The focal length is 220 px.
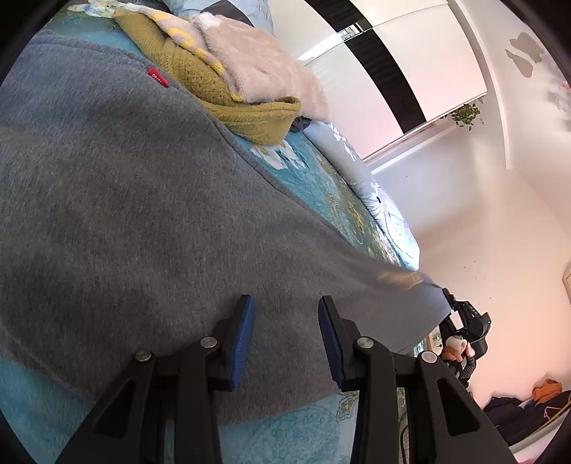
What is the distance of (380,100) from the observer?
1410 mm

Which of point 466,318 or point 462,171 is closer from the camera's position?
point 466,318

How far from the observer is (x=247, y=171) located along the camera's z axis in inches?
6.83

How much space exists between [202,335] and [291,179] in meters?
0.265

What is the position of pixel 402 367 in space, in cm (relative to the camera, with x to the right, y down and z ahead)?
(4.5, 4.6, 6.5)

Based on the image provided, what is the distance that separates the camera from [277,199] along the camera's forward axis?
0.193 m

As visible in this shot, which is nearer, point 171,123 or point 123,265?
point 123,265

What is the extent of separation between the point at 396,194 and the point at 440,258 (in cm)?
126.7

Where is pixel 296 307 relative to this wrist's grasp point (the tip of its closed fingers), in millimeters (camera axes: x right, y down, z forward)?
(9, 9, 20)

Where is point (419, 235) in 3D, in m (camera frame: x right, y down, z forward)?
(1.651, -0.120, 2.306)

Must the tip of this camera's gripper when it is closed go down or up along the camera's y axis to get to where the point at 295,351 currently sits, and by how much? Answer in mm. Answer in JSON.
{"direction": "down", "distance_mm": 33}

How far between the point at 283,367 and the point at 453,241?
2.637 meters

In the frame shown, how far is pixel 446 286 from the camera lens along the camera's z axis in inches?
69.97

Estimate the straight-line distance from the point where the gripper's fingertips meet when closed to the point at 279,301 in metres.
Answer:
0.013

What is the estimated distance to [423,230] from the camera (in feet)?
7.533

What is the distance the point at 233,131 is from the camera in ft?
0.775

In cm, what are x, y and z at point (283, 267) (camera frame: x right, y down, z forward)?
(0.0, 1.6, 16.1)

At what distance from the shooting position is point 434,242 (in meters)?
2.110

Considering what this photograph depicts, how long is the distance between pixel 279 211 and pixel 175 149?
10.0 cm

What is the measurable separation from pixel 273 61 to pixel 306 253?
31.7cm

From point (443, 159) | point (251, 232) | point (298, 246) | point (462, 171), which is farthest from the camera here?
point (443, 159)

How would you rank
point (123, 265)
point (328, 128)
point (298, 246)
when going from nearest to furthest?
1. point (123, 265)
2. point (298, 246)
3. point (328, 128)

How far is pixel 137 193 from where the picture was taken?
90mm

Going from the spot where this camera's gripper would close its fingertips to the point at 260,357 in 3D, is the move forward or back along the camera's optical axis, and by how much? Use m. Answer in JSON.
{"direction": "back", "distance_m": 0.020}

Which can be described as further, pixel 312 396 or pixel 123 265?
pixel 312 396

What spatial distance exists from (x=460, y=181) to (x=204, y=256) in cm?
322.2

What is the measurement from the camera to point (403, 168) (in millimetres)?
2984
